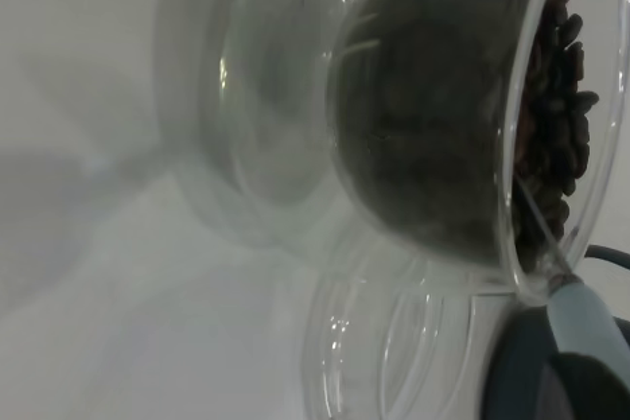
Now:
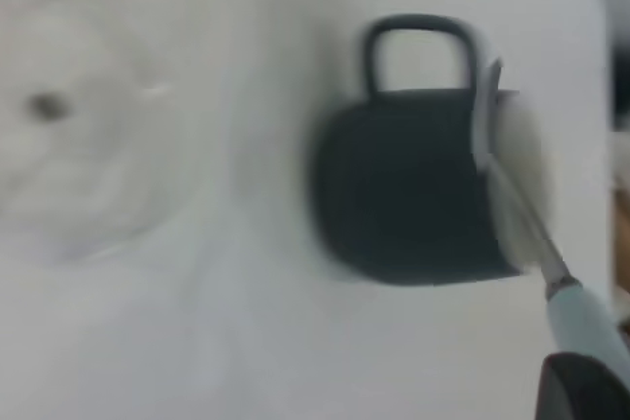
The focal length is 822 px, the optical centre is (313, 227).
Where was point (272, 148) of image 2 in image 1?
[465, 351]
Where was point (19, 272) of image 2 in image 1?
out of view
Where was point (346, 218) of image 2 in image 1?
out of view
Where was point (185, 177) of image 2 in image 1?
[410, 378]
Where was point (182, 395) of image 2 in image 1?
out of view
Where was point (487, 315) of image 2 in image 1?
out of view
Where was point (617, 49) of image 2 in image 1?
out of view
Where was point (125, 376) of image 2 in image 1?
out of view
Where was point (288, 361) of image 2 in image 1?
out of view
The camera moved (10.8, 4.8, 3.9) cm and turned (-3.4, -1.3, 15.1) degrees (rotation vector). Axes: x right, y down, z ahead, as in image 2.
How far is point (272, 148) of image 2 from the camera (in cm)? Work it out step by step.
Match in image 1: (465, 351)
Lens distortion: small
With the camera's turn undone = (465, 351) rotated by (3.4, 1.3, -15.1) degrees = (504, 256)
Shift in x = 504 − 272 = 232 px
Pixels from centre = 504 − 313 = 191 px
Depth = (focal length × move right − pixels from centre × move ahead) / shift = (822 × 10.8 − 191 × 3.9) / 232 = (8877.6 − 744.9) / 232 = 8132.7 / 232 = 35.1 cm
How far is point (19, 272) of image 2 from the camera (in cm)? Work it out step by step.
Match in image 1: out of view, so can't triangulate
Estimated depth ≈ 24.4 cm
